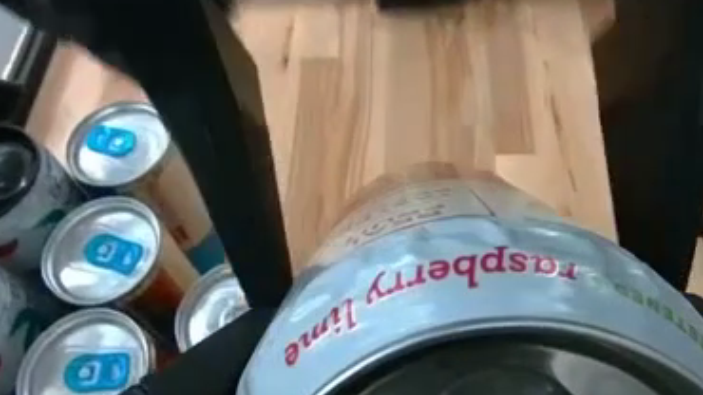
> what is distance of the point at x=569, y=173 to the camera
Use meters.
~0.467 m
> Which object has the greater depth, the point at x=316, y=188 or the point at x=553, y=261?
the point at x=316, y=188
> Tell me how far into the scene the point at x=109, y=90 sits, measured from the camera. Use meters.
~0.574 m
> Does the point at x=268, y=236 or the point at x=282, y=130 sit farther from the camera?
the point at x=282, y=130
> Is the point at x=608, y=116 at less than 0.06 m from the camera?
no
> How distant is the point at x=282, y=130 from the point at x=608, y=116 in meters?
~0.402 m
